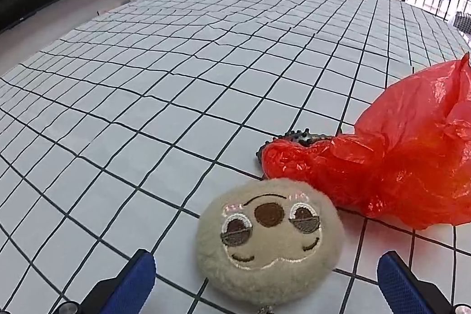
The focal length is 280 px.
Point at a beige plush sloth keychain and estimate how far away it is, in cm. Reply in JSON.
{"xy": [270, 240], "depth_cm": 12.3}
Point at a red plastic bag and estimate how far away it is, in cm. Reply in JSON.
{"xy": [421, 158], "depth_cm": 13.1}
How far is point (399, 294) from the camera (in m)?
0.090
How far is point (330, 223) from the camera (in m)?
0.134
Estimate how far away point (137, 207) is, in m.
0.173
